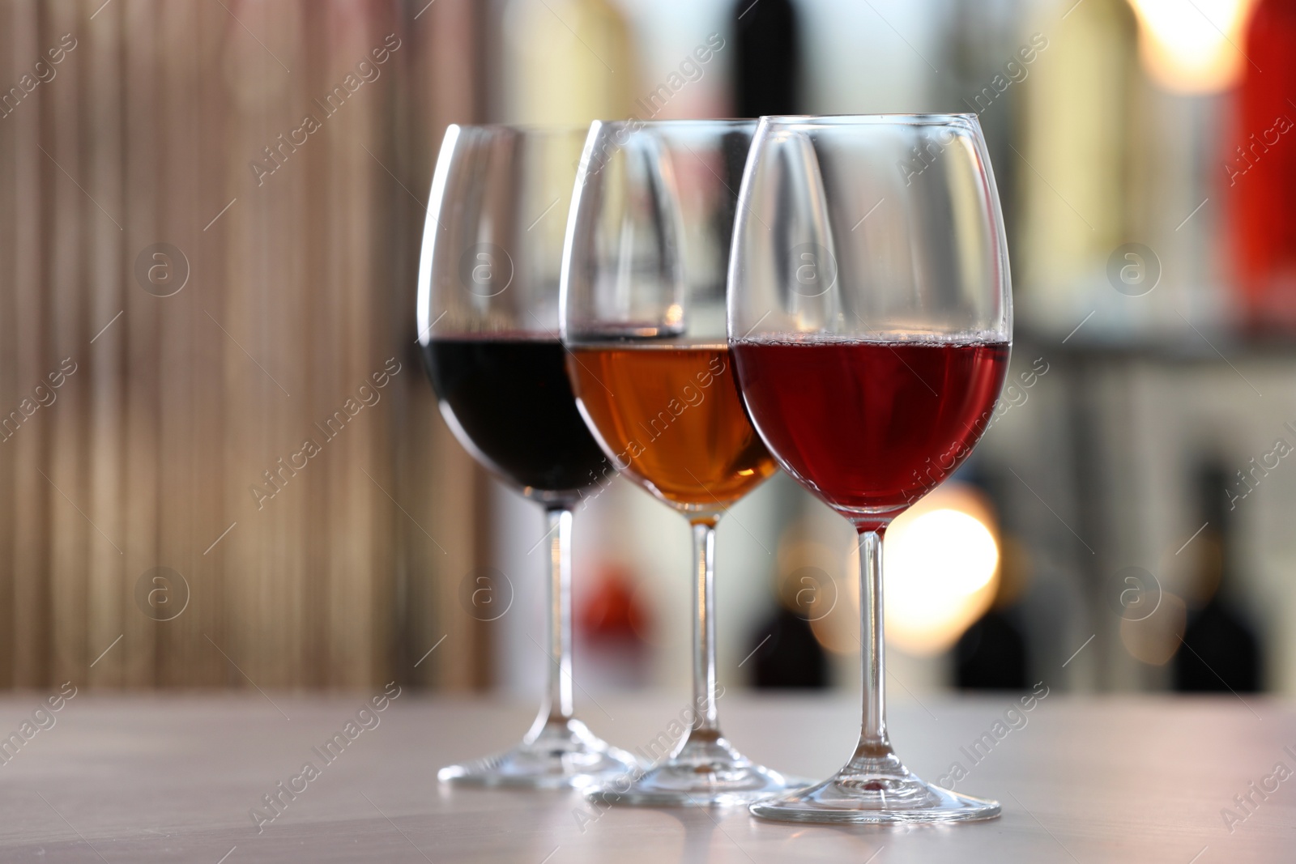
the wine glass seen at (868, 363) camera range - 72 cm
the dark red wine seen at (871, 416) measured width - 7 cm
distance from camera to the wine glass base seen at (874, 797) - 71 cm
